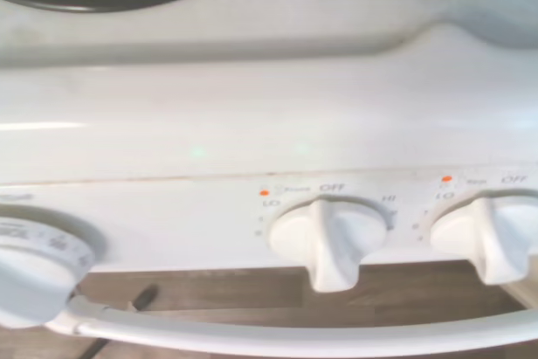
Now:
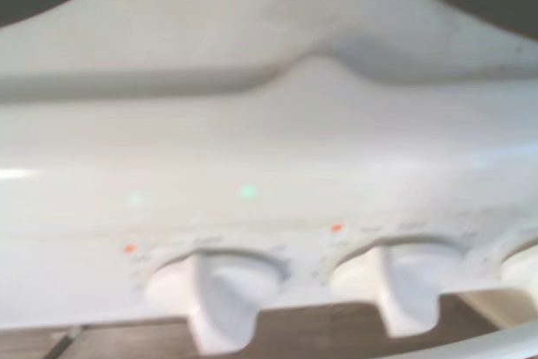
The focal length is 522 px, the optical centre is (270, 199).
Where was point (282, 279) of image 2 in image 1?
[387, 229]
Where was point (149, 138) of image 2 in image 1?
[301, 91]
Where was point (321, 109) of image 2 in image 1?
[447, 68]
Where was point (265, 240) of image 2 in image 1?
[381, 190]
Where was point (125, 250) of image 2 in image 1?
[259, 193]
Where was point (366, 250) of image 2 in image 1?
[470, 201]
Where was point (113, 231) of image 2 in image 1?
[257, 175]
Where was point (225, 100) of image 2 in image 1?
[364, 59]
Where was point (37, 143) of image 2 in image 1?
[211, 94]
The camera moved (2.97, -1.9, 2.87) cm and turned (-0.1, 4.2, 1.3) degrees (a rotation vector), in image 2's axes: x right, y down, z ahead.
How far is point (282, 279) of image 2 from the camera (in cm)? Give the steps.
Same point in image 1: (387, 229)
Lens distortion: small
Without the rotation = (387, 229) rotated by (0.1, -4.2, -1.3) degrees = (348, 225)
Shift in x = 348 - 282 = 66 px
Pixels from centre = 348 - 270 = 78 px
Depth = (focal length × move right - pixels from centre × move ahead) / shift = (522 × 2.97 - 78 × 2.87) / 66 = (1550.34 - 223.86) / 66 = 1326.48 / 66 = 20.1 cm
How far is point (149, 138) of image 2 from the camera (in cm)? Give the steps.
Same point in image 1: (301, 91)
Lens distortion: small
Without the rotation = (301, 91) rotated by (0.1, -4.2, -1.3) degrees = (260, 90)
Shift in x = 260 - 149 = 111 px
Pixels from centre = 260 - 270 = -10 px
Depth = (focal length × move right - pixels from centre × move ahead) / shift = (522 × 2.97 - (-10) × 2.87) / 111 = (1550.34 - (-28.7)) / 111 = 1579.04 / 111 = 14.2 cm
